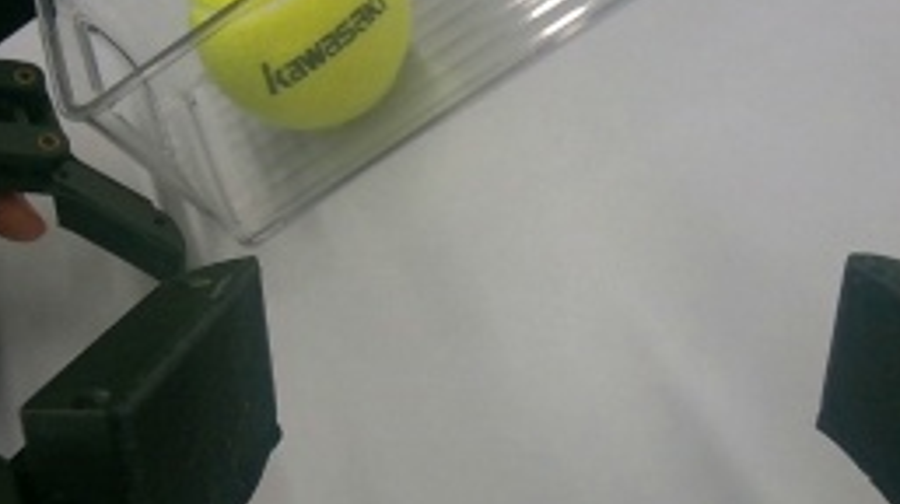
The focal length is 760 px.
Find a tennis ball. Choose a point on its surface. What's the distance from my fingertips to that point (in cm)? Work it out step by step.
Where the fingertips would meet: at (555, 376), depth ≈ 11.2 cm
Tennis ball: at (302, 50), depth ≈ 21.3 cm
Ahead = object depth - fingertip depth = 21.3 - 11.2 = 10.1 cm
Right of the fingertips ≈ -6.3 cm
Down from the fingertips ≈ -8.4 cm
Straight-line distance = sqrt(ahead^2 + right^2 + down^2) = sqrt(10.1^2 + (-6.3)^2 + (-8.4)^2) = 14.6 cm
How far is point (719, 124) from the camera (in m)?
0.214
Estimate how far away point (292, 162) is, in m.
0.265
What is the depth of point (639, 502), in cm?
17.8
